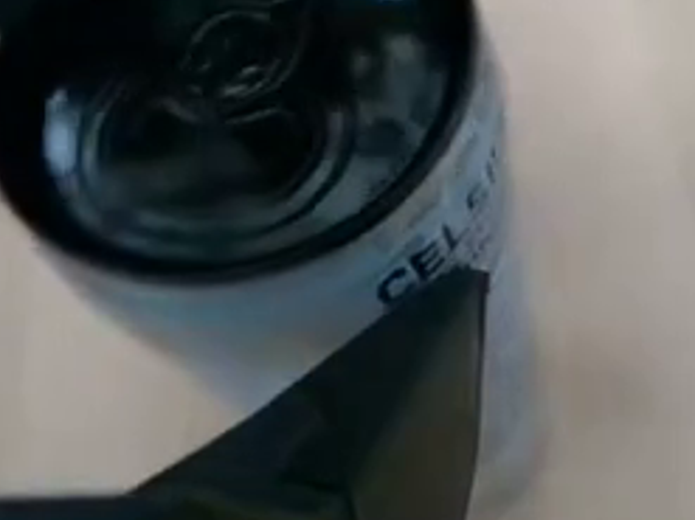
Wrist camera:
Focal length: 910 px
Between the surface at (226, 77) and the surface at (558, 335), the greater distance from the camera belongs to the surface at (558, 335).
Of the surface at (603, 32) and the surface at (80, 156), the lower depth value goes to the surface at (80, 156).
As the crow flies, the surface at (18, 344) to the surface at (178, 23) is 0.179m.
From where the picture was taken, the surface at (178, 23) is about 0.116m away.
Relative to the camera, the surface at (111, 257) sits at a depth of 0.106m.
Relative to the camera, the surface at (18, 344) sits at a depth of 0.274m.
